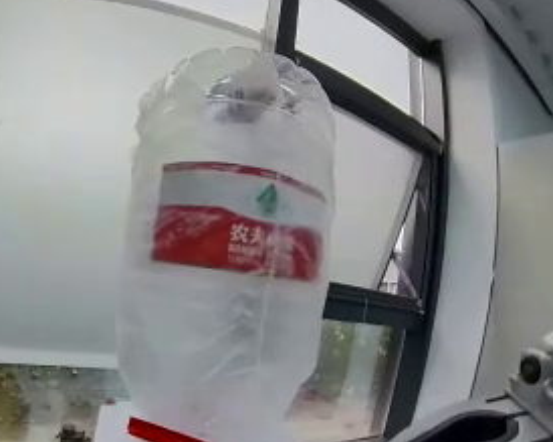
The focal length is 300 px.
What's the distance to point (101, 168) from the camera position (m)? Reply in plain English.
Point (101, 168) has a depth from the camera of 0.84 m.
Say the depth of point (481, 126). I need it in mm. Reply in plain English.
The distance between the lens and point (481, 126) is 1410 mm.
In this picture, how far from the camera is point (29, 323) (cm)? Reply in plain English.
Point (29, 323) appears at a camera distance of 66 cm.
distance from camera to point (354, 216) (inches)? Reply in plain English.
From where the picture was taken, point (354, 216) is about 53 in away.
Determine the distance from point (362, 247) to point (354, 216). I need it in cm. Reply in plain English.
Between point (362, 247) and point (354, 216), the distance is 15 cm.
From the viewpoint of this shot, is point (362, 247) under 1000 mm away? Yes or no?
no
